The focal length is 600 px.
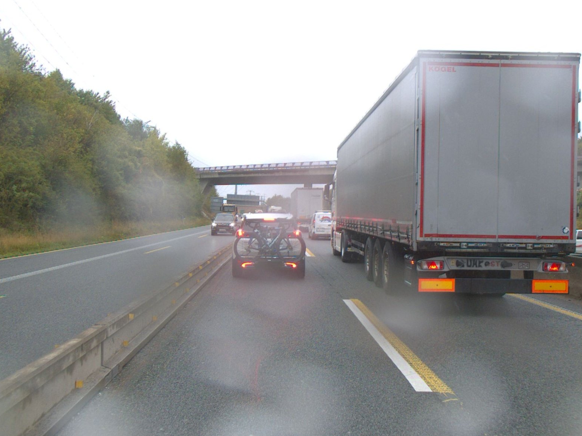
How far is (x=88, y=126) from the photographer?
56751 millimetres

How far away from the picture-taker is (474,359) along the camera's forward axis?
6.51 meters

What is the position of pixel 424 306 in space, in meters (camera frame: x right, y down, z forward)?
(2.05, 1.30, 9.24)

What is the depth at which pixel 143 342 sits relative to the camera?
266 inches

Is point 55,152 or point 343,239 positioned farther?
point 55,152

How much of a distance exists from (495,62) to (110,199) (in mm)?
41170

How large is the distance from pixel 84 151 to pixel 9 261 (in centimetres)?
2795

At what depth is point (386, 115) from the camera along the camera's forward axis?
9199 millimetres

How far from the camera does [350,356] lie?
6654 millimetres

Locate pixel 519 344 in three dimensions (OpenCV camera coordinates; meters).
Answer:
(2.79, 1.47, 7.32)

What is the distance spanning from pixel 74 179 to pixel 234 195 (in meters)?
27.3

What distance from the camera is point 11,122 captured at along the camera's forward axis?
35663mm

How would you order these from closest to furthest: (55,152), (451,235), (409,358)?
(409,358), (451,235), (55,152)

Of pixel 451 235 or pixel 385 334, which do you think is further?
pixel 451 235

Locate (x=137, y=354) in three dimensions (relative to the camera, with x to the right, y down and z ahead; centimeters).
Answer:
(-161, 136, 630)

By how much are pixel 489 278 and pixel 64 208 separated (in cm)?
2969

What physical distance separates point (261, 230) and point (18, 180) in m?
20.7

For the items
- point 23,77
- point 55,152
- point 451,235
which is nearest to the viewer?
point 451,235

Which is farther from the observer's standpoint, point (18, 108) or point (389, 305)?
point (18, 108)

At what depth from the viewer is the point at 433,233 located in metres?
9.07

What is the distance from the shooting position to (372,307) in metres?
10.00

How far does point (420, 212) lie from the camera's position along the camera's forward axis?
9160 mm

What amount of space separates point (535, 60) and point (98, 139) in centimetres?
4807
